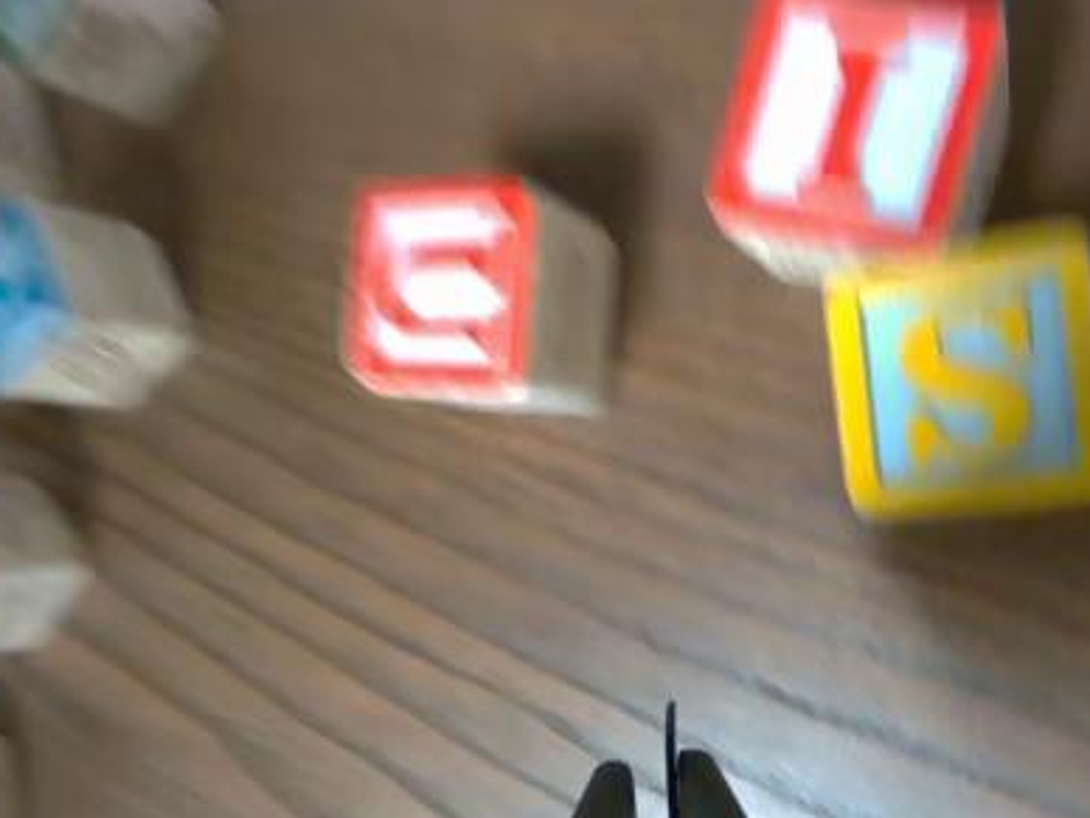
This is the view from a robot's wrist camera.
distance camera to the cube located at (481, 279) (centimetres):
13.3
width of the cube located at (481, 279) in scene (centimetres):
4.2
